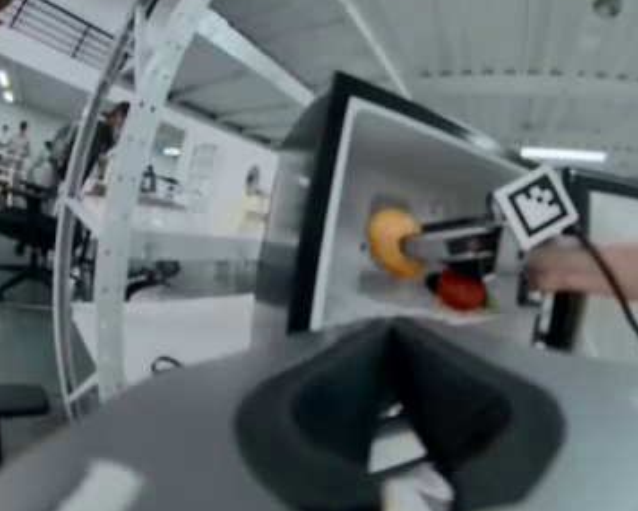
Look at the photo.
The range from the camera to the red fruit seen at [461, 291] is thirty-nine centimetres.
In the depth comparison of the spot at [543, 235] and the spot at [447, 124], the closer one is the spot at [543, 235].
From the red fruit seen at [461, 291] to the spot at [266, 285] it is twenty-nine centimetres.
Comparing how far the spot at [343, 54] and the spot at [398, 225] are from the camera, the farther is the spot at [343, 54].
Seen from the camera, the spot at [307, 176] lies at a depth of twenty-four centimetres.
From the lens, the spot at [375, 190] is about forty-seven centimetres away.
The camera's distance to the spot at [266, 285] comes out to forty centimetres.
